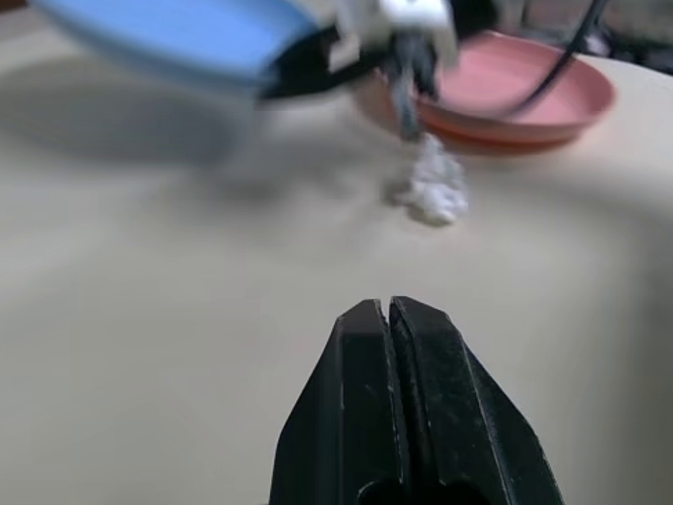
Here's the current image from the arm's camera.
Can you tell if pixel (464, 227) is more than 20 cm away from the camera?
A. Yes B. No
A
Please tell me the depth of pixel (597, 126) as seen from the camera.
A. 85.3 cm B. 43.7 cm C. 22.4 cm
B
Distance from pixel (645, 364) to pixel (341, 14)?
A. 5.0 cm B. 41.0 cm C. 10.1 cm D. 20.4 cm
D
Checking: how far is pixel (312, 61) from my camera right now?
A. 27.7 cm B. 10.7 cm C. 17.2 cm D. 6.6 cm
A
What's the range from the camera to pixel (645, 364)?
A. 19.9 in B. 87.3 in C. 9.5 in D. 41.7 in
C
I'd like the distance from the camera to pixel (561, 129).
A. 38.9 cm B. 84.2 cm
A
